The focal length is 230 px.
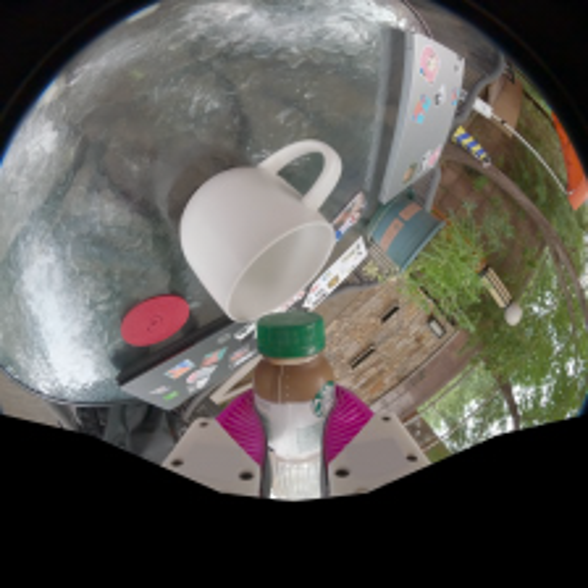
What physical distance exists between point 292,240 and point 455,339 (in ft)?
11.298

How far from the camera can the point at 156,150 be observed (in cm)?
10.0

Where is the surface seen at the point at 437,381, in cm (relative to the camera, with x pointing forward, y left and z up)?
(275.2, -214.9, -134.0)

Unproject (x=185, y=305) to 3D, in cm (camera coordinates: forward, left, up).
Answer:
(23.5, 12.0, -1.5)

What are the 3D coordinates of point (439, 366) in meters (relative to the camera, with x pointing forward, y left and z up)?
(2.738, -2.139, -1.079)

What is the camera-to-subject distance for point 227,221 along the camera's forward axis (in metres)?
0.119

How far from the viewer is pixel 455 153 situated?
1943 mm

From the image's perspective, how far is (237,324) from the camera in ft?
1.070

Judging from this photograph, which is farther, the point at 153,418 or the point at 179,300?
the point at 153,418

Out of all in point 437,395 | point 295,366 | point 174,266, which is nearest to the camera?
point 295,366

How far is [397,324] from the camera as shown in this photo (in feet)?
9.675

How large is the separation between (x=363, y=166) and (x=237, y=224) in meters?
0.234

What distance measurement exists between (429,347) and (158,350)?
3.303 m

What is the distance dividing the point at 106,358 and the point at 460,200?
3.662m

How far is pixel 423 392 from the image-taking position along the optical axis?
2.837 meters

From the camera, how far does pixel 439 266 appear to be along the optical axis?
1.185 ft

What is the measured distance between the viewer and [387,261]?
1.410ft

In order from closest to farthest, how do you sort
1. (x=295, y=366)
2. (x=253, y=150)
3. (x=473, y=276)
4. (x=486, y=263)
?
(x=295, y=366)
(x=253, y=150)
(x=473, y=276)
(x=486, y=263)

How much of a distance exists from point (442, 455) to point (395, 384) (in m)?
2.160

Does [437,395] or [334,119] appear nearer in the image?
[334,119]

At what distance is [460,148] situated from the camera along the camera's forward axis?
1750 millimetres

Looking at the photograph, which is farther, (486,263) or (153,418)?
(486,263)

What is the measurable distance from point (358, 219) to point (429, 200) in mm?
530
